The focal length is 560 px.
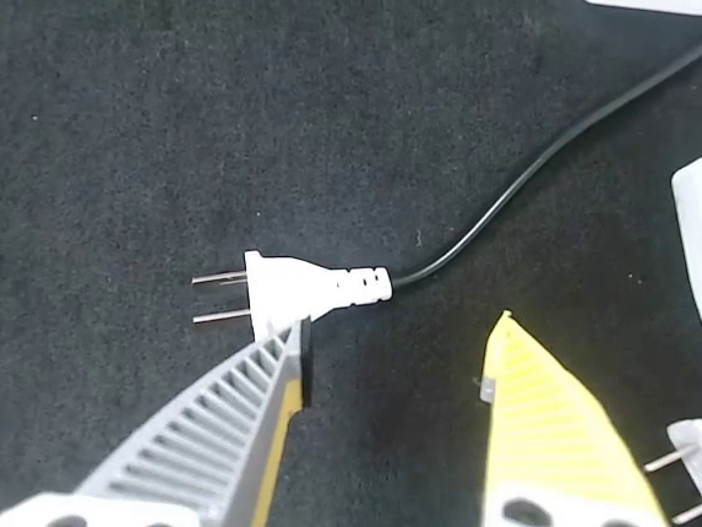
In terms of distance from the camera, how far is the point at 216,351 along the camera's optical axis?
6.21 inches

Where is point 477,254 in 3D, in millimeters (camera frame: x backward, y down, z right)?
(-158, -3, 36)

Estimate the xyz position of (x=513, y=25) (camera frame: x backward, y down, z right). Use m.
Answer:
(-0.165, -0.070, 0.048)

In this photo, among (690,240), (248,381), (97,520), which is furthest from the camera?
(690,240)

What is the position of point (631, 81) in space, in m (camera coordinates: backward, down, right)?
(-0.163, -0.052, 0.081)

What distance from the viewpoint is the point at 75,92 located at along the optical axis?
167mm

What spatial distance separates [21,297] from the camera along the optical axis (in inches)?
6.34

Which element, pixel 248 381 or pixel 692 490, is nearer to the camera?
pixel 248 381

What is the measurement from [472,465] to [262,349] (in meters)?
0.073

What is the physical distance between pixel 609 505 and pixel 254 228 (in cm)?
11.4

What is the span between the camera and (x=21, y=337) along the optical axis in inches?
6.29

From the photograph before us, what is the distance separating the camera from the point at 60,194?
16.4cm

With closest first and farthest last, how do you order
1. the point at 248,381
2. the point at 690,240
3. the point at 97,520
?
the point at 97,520
the point at 248,381
the point at 690,240

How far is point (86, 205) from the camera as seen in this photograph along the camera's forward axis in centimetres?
16.3

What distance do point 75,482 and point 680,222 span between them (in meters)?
0.182

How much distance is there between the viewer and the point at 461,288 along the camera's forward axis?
0.158m

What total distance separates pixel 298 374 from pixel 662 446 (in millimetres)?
103

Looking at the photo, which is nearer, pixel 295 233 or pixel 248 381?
pixel 248 381

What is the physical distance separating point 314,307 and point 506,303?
5.4 centimetres

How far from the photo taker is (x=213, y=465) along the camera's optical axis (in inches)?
3.38

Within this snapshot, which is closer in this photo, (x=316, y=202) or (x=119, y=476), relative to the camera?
(x=119, y=476)

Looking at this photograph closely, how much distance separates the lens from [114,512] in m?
0.072

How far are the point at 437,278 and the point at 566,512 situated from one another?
0.090 meters
